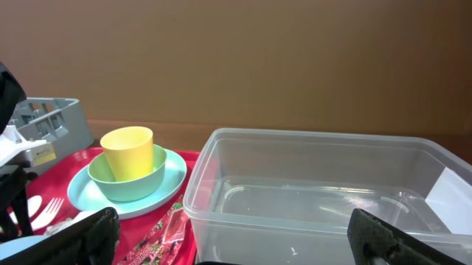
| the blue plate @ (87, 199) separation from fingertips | 14.0 inches. |
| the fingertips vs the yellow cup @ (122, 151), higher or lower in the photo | Lower. |
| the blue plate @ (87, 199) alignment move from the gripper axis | 8.8 inches to the left, 6.8 inches down. |
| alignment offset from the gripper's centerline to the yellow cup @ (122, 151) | 6.2 inches to the left, 3.6 inches down. |
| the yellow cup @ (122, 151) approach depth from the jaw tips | 8.5 inches. |
